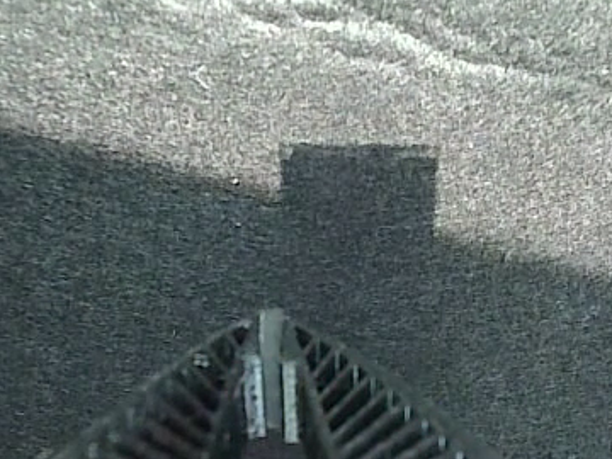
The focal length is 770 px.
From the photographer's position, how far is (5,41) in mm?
161

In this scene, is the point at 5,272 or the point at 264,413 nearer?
the point at 264,413

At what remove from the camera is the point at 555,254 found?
0.625ft

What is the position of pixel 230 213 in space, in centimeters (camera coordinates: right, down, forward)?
(-1.8, -0.4, 18.2)

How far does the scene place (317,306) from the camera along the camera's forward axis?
0.196 meters

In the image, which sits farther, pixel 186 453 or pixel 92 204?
pixel 92 204

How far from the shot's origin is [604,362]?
207mm

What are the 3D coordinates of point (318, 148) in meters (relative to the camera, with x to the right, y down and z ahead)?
(0.003, -0.018, 0.175)

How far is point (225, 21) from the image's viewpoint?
16.1 centimetres

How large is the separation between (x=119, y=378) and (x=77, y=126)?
0.069 m

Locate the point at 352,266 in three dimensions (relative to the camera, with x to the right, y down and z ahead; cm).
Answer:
(1.2, 0.9, 19.1)

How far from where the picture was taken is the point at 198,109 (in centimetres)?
16.9

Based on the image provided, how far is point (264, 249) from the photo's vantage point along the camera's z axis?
0.614 feet

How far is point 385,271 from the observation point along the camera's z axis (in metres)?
0.191

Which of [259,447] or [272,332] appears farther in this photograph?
[259,447]

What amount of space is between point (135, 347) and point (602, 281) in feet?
0.396

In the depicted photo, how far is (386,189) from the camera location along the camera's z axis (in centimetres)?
18.1

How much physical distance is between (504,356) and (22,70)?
137mm

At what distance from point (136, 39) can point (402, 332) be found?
9.7 cm

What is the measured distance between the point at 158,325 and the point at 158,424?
9.3cm

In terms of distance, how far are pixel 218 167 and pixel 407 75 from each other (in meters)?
0.047
